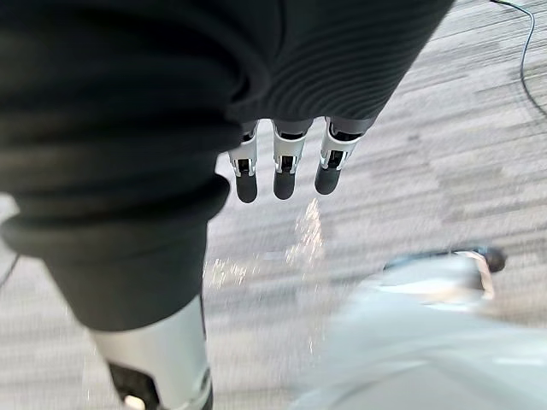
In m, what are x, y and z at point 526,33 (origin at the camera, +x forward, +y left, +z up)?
(0.601, -0.626, 0.440)

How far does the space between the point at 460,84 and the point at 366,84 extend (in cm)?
72.6

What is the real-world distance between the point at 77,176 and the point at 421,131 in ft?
2.26

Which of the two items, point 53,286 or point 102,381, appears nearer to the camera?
point 102,381

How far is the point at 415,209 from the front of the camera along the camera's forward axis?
0.54 meters

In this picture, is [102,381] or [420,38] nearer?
[420,38]

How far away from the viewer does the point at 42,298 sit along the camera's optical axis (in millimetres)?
697

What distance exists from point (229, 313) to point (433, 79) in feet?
2.39

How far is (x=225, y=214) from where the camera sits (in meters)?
0.63

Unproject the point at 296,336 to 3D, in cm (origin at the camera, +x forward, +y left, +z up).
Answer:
(52.7, -5.8, -24.6)

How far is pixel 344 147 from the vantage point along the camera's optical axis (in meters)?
0.14

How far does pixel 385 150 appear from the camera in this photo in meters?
0.59

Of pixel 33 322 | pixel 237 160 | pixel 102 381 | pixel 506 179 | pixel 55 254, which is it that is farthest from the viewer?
pixel 33 322

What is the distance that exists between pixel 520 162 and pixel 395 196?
0.821 ft

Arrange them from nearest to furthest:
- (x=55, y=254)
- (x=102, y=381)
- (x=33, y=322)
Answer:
(x=55, y=254)
(x=102, y=381)
(x=33, y=322)

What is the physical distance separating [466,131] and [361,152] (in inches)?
8.74

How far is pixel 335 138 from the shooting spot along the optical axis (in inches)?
5.16

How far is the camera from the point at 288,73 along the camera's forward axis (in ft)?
0.22

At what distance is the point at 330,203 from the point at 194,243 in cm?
54.8

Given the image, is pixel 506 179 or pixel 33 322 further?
pixel 33 322

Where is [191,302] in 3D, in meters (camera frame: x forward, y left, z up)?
(0.065, 0.019, -0.022)

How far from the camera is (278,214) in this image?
604mm

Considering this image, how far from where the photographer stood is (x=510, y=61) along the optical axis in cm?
59.1
